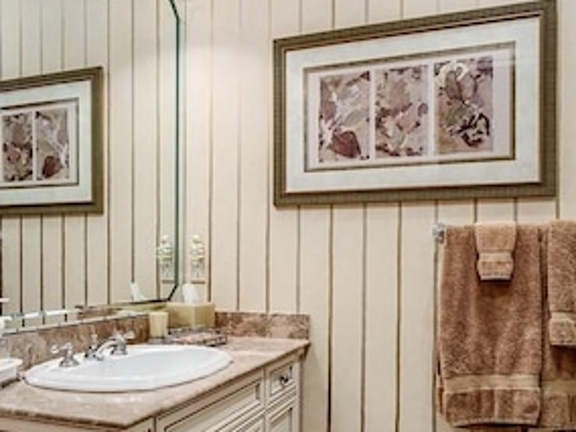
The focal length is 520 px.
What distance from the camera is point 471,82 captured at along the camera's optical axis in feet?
5.85

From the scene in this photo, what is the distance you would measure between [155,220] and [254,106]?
59 centimetres

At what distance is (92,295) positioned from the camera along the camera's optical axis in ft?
5.64

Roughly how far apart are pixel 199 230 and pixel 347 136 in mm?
702

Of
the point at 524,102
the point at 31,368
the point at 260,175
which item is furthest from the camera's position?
the point at 260,175

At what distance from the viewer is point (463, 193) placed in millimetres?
1759

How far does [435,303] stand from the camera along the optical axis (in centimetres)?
177

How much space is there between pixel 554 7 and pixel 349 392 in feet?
4.75

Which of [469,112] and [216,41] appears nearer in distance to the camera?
[469,112]

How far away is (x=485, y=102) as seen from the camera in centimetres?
176

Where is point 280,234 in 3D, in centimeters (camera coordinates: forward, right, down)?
(200, -3, 8)

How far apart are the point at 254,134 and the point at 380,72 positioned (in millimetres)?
526

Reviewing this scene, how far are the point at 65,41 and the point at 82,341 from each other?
3.11 feet

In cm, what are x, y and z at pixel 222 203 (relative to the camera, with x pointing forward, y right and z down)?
(210, -27, -4)

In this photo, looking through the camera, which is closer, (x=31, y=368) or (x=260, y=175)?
(x=31, y=368)

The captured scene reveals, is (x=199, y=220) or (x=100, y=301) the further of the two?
(x=199, y=220)

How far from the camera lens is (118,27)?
189 cm

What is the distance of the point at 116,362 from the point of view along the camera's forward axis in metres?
1.50

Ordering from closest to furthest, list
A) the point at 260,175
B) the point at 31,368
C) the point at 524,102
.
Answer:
the point at 31,368 → the point at 524,102 → the point at 260,175

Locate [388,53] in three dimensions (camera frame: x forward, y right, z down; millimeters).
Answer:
(1896, 352, -562)

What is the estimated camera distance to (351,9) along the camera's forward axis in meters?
1.97

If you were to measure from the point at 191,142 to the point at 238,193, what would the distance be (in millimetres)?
303

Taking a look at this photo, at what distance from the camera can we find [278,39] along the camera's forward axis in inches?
80.6
